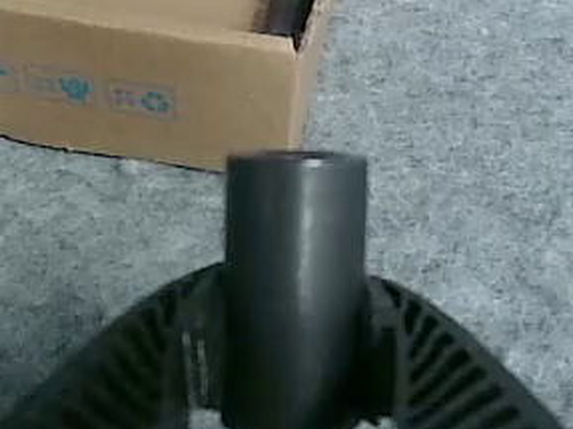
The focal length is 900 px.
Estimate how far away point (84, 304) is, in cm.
22.9
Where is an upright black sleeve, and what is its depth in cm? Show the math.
Pixel: (296, 262)
Edges: (223, 290), (368, 302)
Apparent span = √((368 - 223)² + (302 - 290)²) = 145 px
True span ≈ 2.0 cm
Depth = focal length × true span / apparent span = 900 × 2.0 / 145 = 12.4 cm
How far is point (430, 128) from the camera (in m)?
0.283
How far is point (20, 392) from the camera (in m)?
0.211
